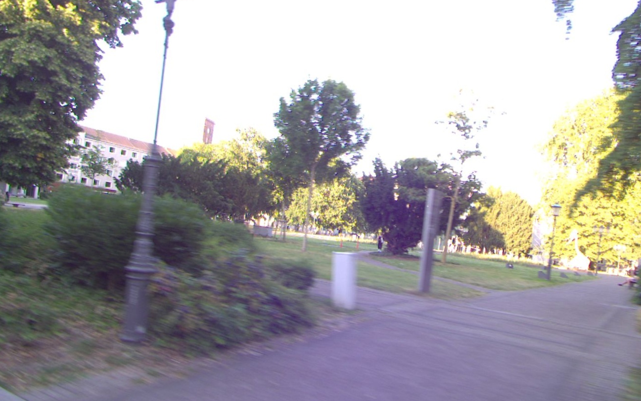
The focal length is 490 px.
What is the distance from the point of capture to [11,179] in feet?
80.1

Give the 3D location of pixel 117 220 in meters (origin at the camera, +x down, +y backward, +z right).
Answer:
(0.23, -5.80, -2.27)

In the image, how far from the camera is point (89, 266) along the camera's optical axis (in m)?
5.88

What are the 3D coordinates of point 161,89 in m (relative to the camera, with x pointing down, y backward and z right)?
(-1.05, -5.15, -1.56)

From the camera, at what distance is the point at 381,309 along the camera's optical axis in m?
8.27

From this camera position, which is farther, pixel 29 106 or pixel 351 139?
pixel 29 106

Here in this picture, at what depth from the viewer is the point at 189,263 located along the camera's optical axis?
633 cm

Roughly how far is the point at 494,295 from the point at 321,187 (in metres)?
10.4

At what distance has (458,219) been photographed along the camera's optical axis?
2911 centimetres

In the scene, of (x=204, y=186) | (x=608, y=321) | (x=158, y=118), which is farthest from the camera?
(x=204, y=186)

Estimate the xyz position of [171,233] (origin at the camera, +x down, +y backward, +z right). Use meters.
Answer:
(0.40, -6.12, -1.78)

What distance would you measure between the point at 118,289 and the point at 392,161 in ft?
84.1

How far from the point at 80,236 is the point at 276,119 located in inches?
631

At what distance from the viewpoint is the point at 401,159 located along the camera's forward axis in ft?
99.2

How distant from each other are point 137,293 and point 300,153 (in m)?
15.8

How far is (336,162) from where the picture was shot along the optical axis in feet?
70.3

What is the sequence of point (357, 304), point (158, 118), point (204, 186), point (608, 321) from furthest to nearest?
point (204, 186) → point (608, 321) → point (357, 304) → point (158, 118)

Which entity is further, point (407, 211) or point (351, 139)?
point (407, 211)

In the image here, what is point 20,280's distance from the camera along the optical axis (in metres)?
6.12

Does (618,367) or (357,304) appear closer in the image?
(618,367)

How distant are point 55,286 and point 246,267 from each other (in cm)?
227

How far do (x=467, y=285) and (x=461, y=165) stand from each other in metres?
11.3

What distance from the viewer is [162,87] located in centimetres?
509
